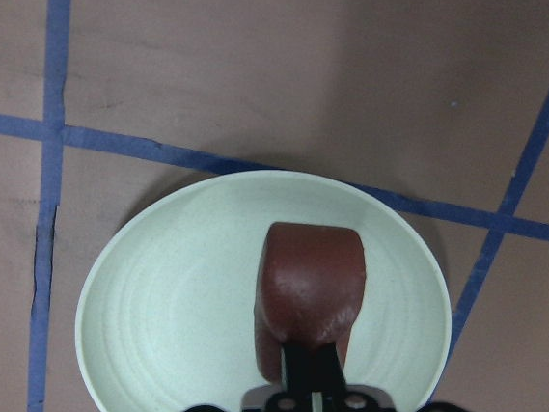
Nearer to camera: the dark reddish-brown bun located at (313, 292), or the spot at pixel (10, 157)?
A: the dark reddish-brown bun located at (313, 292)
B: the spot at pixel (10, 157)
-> A
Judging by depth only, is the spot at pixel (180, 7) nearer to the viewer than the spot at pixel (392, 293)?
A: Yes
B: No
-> A
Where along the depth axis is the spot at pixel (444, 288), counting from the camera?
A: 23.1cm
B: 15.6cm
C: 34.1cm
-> A
